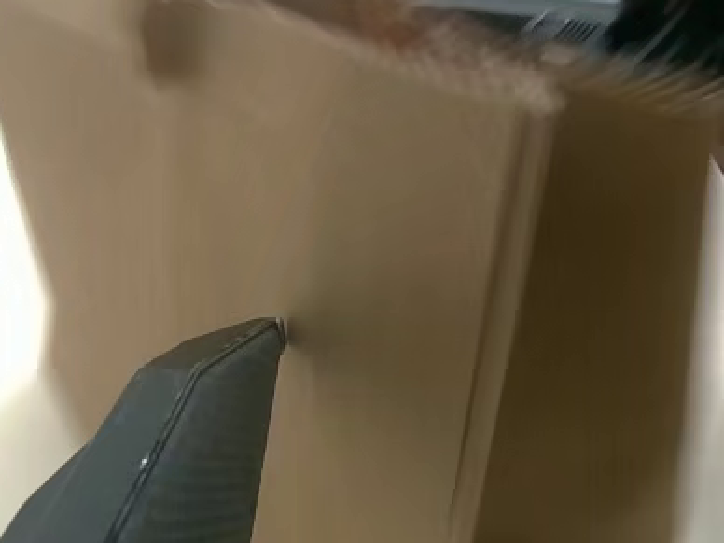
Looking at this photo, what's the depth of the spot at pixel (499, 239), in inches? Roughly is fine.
3 in
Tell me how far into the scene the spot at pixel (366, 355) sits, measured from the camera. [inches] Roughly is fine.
4 in
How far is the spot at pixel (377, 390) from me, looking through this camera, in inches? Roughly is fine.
4 in
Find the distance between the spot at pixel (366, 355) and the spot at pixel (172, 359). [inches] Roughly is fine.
1 in
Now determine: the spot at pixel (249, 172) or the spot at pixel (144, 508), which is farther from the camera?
The spot at pixel (249, 172)
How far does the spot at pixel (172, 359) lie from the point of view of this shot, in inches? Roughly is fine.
3 in
